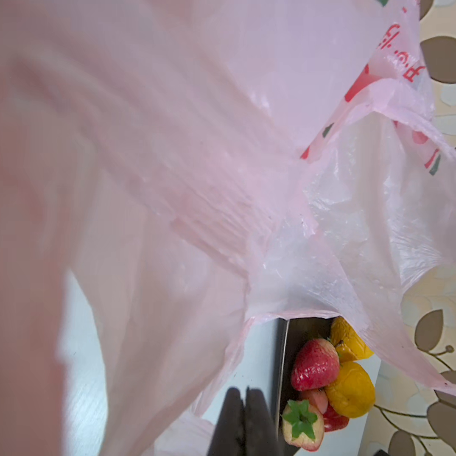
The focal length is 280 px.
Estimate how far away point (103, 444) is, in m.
0.203
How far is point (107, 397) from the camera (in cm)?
20.4
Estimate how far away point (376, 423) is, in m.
0.707
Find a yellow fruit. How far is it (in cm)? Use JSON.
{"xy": [350, 394], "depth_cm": 36.7}
